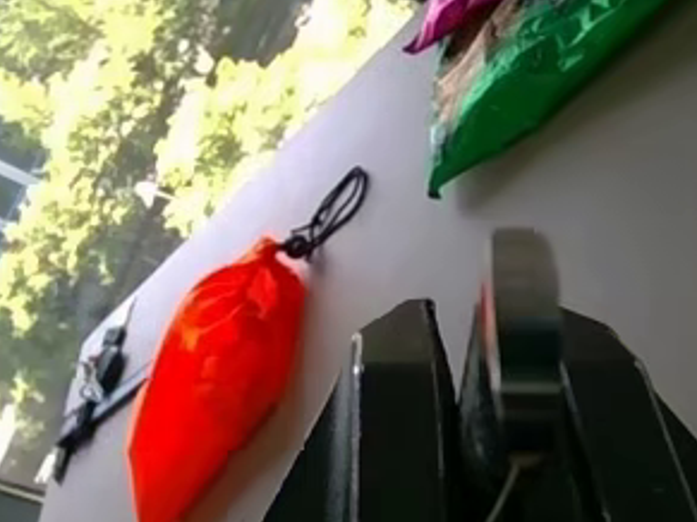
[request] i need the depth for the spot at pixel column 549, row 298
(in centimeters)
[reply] 6.8 centimeters, roughly.
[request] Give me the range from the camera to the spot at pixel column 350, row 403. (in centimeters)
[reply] The spot at pixel column 350, row 403 sits about 7.7 centimeters away.
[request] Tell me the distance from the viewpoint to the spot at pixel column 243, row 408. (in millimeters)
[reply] Roughly 567 millimeters.
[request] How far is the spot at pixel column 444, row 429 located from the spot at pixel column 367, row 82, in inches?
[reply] About 24.3 inches, straight-line.
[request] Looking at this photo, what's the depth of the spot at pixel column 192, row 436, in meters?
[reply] I'd estimate 0.579 meters.
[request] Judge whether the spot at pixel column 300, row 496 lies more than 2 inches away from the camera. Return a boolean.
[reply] True
